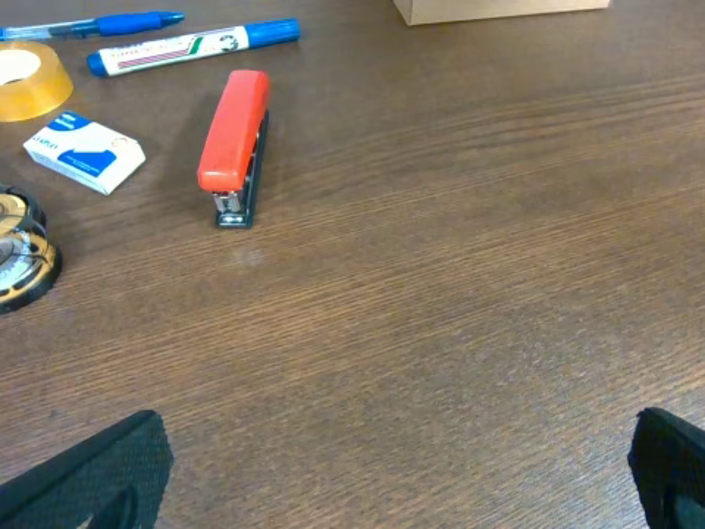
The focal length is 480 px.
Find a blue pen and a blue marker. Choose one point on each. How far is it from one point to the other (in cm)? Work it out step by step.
Blue pen: at (116, 24), depth ~ 32.8 cm
Blue marker: at (113, 60), depth ~ 29.9 cm
Difference in the image plane ~ 4.1 cm
Depth difference = 32.8 - 29.9 = 2.9 cm
Distance = sqrt(difference in the image plane**2 + depth difference**2) = sqrt(4.1**2 + 2.9**2) = 5.0 cm
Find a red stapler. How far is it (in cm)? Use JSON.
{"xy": [231, 162], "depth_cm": 22.0}
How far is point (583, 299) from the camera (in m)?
0.245
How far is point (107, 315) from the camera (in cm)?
21.5
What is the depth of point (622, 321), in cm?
24.0
